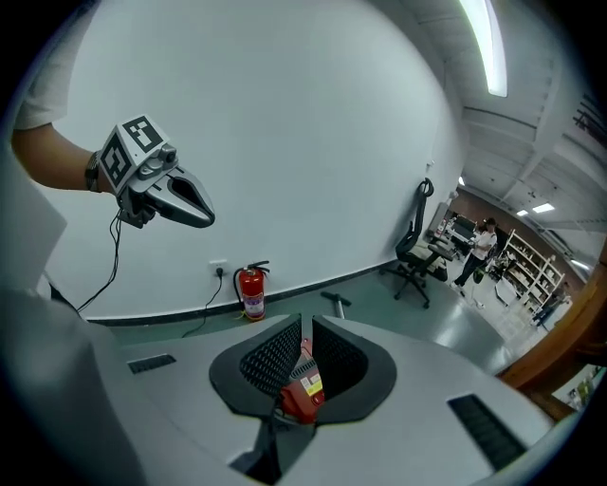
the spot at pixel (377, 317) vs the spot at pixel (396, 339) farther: The spot at pixel (377, 317).
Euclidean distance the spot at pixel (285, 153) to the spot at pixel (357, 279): 1332 millimetres.
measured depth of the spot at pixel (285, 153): 551 millimetres.
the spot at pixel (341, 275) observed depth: 1302 millimetres.
